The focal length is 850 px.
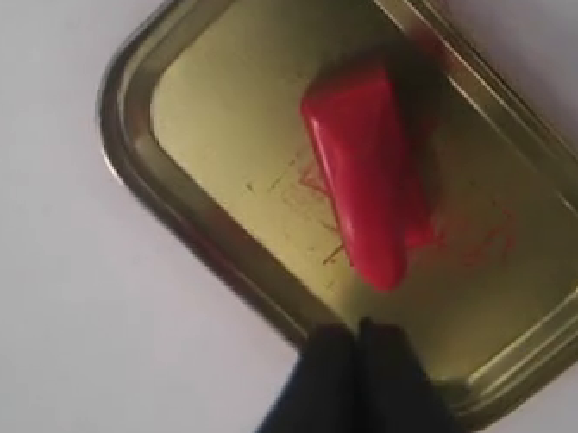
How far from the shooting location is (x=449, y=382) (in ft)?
0.747

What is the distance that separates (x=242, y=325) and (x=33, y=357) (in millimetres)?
57

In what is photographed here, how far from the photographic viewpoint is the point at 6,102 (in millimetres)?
217

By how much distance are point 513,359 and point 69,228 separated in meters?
0.121

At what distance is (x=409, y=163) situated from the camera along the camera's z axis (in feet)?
0.661

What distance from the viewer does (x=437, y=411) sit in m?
0.092

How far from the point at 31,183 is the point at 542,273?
0.435 ft

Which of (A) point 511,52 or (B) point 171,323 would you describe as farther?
(B) point 171,323

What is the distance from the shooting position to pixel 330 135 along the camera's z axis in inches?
7.54

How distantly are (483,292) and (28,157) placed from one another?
0.121m

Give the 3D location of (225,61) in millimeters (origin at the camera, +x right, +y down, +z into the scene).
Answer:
(-16, -38, 206)

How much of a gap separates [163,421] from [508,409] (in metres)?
0.093

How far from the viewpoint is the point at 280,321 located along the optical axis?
224 mm

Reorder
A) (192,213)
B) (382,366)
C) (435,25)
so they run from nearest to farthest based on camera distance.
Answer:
1. (382,366)
2. (435,25)
3. (192,213)

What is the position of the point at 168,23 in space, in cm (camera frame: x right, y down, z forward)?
(-2.9, -4.6, 20.3)

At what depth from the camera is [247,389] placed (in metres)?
0.235

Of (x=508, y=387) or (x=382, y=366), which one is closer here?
(x=382, y=366)

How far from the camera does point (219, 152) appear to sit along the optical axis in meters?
0.213

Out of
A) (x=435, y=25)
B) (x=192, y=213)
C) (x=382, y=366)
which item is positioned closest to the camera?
(x=382, y=366)

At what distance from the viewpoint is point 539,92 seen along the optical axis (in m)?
0.203

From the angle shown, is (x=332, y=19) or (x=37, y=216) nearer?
(x=332, y=19)

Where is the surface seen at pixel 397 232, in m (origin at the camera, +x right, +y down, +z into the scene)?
(0.025, 0.004, 0.197)

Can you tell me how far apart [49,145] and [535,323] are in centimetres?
13.3
